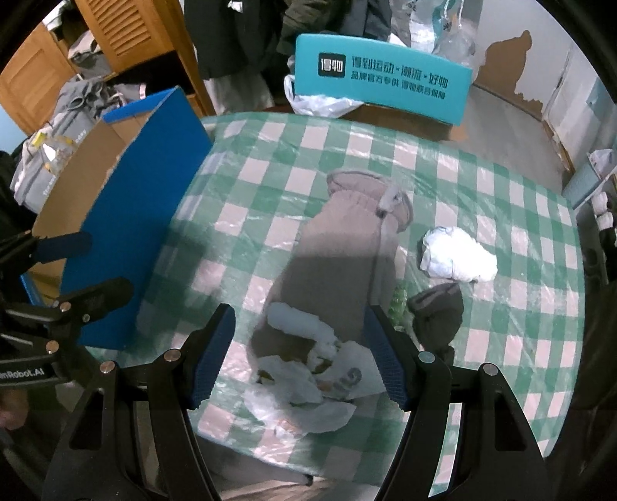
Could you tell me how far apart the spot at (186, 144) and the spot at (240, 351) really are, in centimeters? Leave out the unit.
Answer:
24.9
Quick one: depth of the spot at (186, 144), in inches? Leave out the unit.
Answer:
10.0
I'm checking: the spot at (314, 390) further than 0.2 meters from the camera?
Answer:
no
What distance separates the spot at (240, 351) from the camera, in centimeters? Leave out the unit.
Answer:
20.7
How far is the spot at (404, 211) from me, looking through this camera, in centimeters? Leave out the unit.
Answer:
20.1
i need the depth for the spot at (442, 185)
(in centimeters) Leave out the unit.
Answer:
24.6
